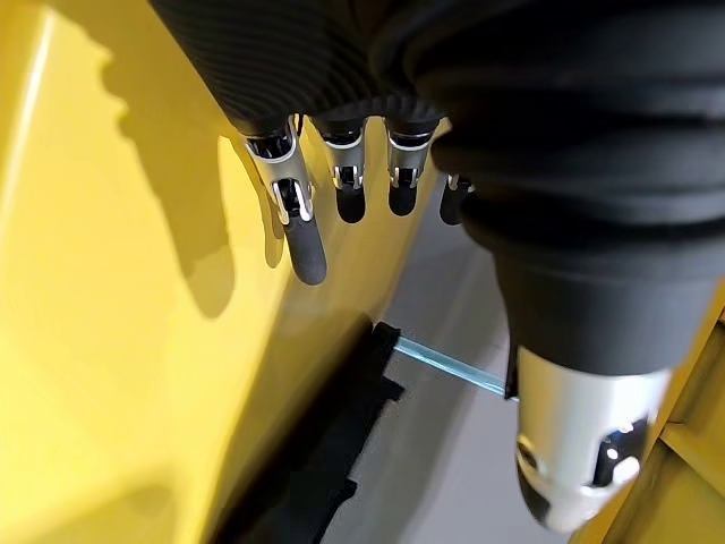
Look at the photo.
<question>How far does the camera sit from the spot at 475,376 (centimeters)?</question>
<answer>80.6 cm</answer>
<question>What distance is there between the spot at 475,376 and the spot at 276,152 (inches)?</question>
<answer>30.7 in</answer>
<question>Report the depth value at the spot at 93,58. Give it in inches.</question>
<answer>2.7 in</answer>
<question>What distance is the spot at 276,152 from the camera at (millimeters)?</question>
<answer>111 mm</answer>
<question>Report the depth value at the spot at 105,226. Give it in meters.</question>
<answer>0.086 m</answer>
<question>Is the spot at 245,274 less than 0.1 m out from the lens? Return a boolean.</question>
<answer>False</answer>
